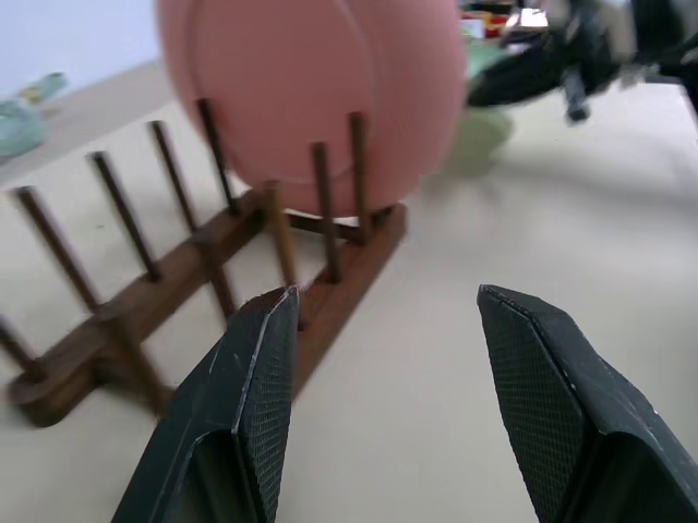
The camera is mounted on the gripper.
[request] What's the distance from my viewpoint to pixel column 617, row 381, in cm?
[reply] 6.5 centimeters.
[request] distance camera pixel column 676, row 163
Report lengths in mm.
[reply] 345 millimeters.
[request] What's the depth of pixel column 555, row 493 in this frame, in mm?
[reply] 67 millimeters.
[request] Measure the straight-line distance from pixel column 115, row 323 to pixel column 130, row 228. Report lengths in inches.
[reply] 4.7 inches.
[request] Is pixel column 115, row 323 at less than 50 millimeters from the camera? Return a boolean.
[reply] False
